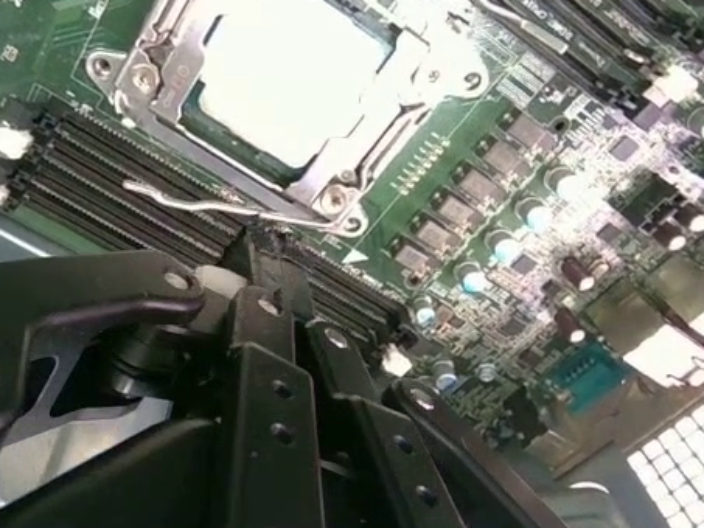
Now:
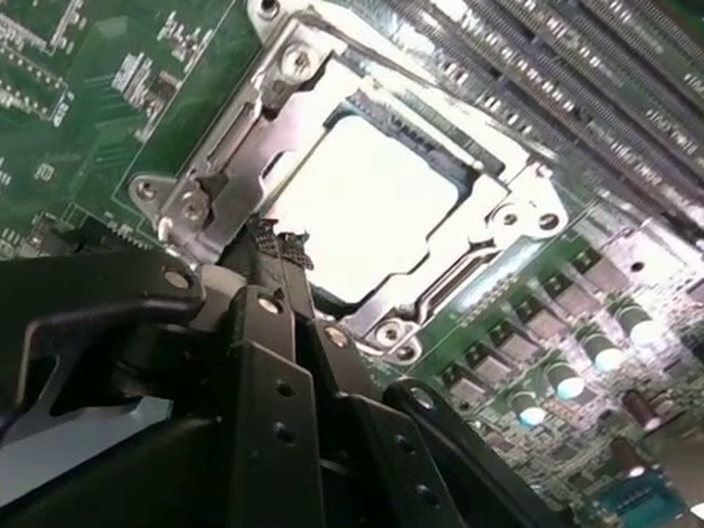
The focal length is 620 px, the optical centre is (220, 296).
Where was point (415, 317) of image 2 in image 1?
[357, 184]
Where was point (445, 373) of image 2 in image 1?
[392, 245]
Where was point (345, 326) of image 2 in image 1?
[292, 194]
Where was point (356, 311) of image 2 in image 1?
[301, 178]
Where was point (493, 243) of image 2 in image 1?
[423, 104]
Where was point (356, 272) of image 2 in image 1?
[297, 136]
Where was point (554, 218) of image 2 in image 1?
[477, 77]
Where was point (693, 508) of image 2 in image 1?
[625, 357]
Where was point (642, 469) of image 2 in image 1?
[583, 334]
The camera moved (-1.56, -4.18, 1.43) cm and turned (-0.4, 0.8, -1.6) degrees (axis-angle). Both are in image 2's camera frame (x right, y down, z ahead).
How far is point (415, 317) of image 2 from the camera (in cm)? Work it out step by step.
Same point in image 1: (357, 184)
Lens distortion: small
Corrected for the turn = (357, 184) rotated by (0.4, -0.8, 1.6) degrees = (351, 184)
Parallax in y = 184 - 317 = -133 px
Pixels from centre = 184 - 296 = -112 px
Depth = (focal length · move down - pixels from centre · move ahead) / parallax = (620 · (-4.18) - (-112) · 1.43) / (-133) = (-2591.6 - (-160.16)) / (-133) = -2431.44 / (-133) = 18.3 cm
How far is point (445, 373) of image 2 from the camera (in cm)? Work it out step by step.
Same point in image 1: (392, 245)
Lens distortion: small
Corrected for the turn = (392, 245) rotated by (0.4, -0.8, 1.6) degrees = (384, 246)
Parallax in y = 246 - 373 = -127 px
Pixels from centre = 246 - 296 = -50 px
Depth = (focal length · move down - pixels from centre · move ahead) / parallax = (620 · (-4.18) - (-50) · 1.43) / (-127) = (-2591.6 - (-71.5)) / (-127) = -2520.1 / (-127) = 19.8 cm
